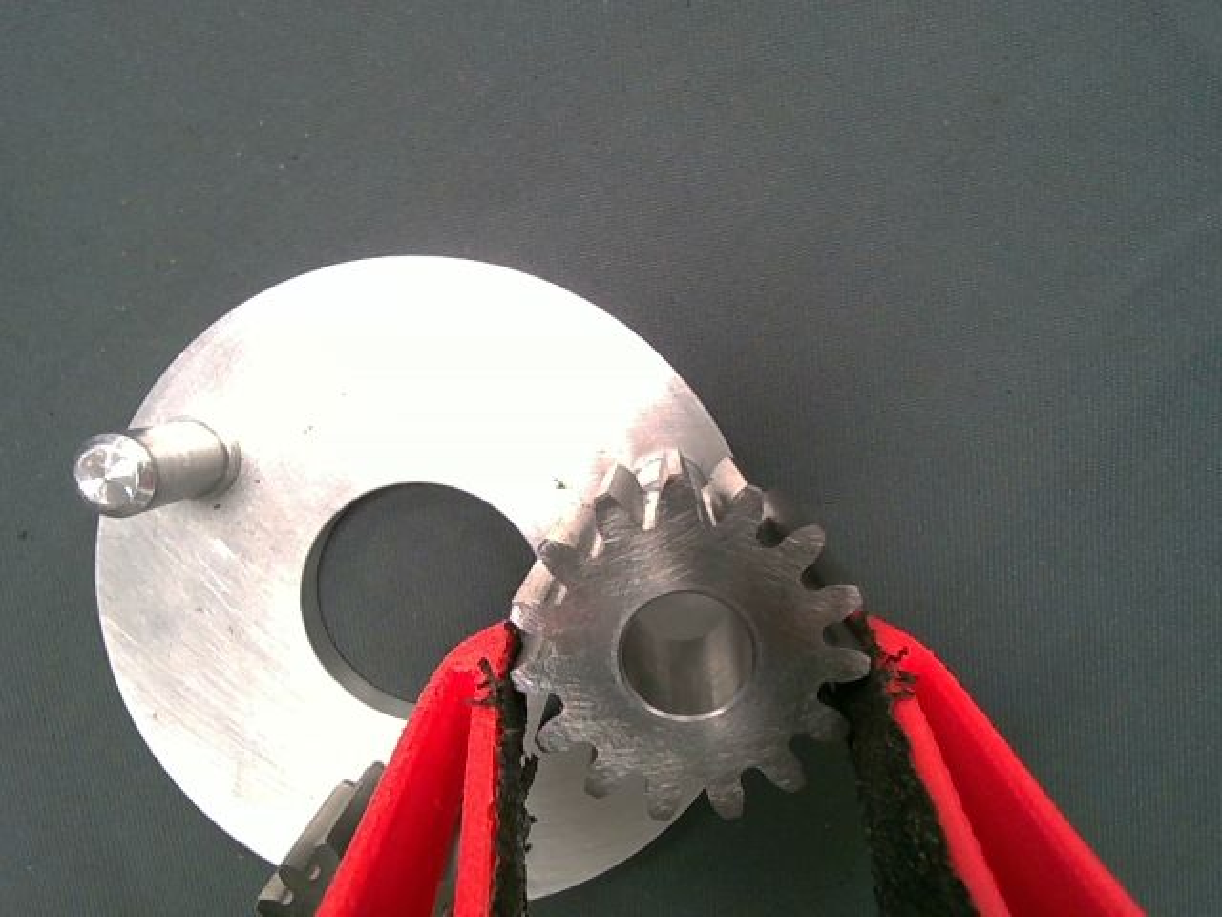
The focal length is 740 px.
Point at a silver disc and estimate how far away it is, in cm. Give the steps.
Position in the image: (363, 377)
Edges: (127, 700), (574, 295)
Apparent size = √((574 - 127)² + (700 - 295)²) = 603 px
Physical size ≈ 12.5 cm
Depth = focal length · physical size / apparent size = 740 · 12.5 / 603 = 15.3 cm
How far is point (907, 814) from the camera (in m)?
0.07
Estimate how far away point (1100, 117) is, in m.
0.14
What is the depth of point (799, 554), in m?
0.08
